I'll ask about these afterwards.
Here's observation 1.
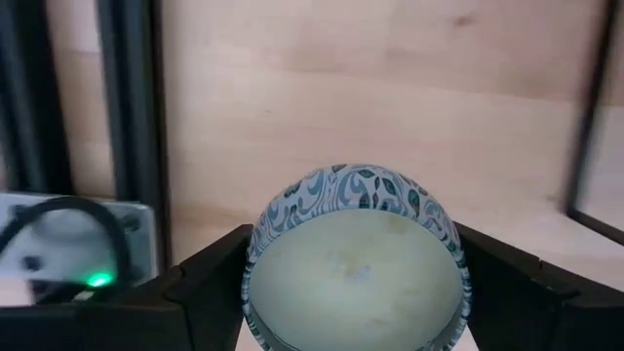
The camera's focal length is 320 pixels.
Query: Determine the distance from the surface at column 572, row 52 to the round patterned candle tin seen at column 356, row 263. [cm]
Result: About 17 cm, straight-line.
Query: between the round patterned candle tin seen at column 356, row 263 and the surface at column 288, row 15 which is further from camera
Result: The surface at column 288, row 15 is deeper.
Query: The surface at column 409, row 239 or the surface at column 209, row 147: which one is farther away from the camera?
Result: I think the surface at column 209, row 147.
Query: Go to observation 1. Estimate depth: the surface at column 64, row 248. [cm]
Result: Around 18 cm.
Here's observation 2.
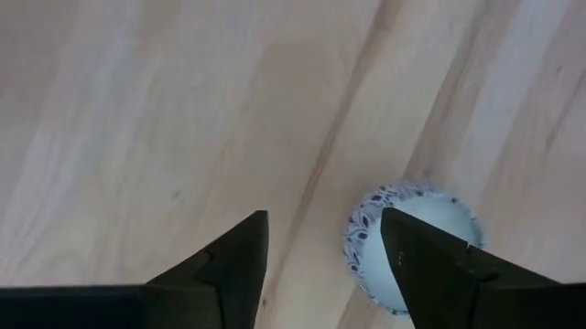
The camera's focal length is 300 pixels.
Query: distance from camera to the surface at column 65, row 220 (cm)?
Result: It's about 16 cm away.
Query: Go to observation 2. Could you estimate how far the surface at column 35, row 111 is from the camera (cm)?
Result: Around 15 cm.
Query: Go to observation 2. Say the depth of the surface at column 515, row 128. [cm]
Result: Estimated at 16 cm.
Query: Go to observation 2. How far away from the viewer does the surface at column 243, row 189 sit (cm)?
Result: 16 cm from the camera.
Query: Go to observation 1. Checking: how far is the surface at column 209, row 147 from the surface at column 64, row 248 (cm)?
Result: Estimated: 10 cm.
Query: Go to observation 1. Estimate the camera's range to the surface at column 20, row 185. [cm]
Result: That's 18 cm.
